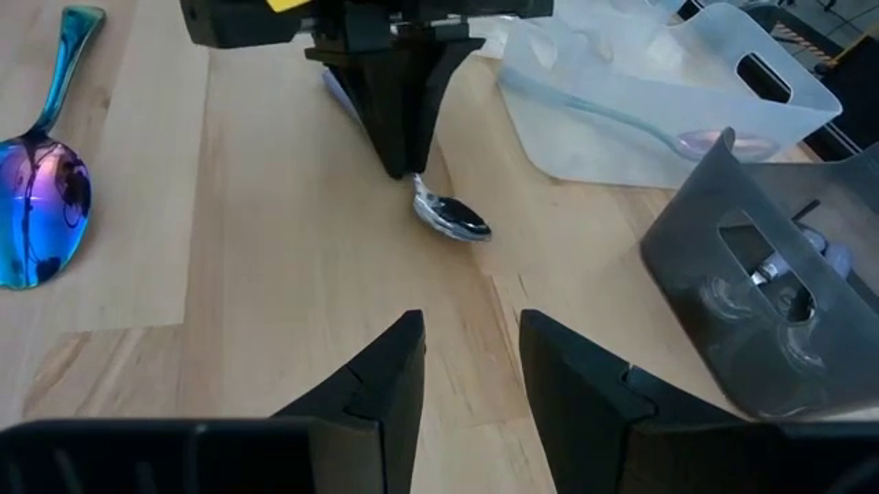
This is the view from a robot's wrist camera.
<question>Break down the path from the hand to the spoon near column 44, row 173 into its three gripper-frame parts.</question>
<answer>179 mm left, 20 mm up and 92 mm forward</answer>
